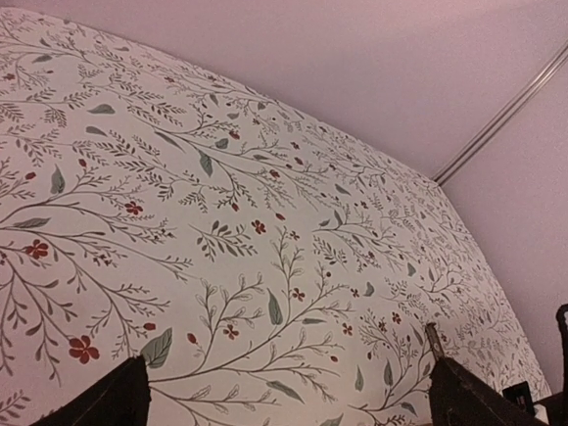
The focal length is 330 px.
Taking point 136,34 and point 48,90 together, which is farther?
point 136,34

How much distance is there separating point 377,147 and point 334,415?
2.187 feet

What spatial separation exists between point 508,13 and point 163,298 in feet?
2.765

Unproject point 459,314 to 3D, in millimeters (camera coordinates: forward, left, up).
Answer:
(475, -285, -166)

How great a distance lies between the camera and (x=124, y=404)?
0.254 ft

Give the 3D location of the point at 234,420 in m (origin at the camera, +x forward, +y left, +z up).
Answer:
(0.192, 0.033, -0.138)

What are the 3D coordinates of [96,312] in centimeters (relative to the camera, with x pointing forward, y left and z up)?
(18.7, 12.1, -6.4)

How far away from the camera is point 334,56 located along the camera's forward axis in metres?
0.563

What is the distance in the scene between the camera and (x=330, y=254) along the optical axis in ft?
1.242

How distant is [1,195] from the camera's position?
0.609 feet

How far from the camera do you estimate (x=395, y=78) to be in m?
0.635

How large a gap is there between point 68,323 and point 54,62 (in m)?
0.314

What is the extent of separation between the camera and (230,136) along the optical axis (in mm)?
416

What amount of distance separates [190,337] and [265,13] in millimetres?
477

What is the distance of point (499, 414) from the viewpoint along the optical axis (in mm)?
57

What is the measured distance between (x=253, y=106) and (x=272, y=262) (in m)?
0.299

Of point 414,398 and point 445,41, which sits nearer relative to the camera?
point 414,398

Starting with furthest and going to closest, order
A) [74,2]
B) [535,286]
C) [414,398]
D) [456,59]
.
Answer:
[535,286] → [456,59] → [74,2] → [414,398]

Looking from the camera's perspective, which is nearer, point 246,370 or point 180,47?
point 246,370

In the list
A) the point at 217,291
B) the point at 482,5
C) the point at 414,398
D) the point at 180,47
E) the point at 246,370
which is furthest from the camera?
the point at 482,5

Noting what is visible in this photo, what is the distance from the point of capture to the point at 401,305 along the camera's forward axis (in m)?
0.394

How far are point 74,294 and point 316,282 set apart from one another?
225 mm

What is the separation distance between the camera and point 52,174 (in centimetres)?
22.6
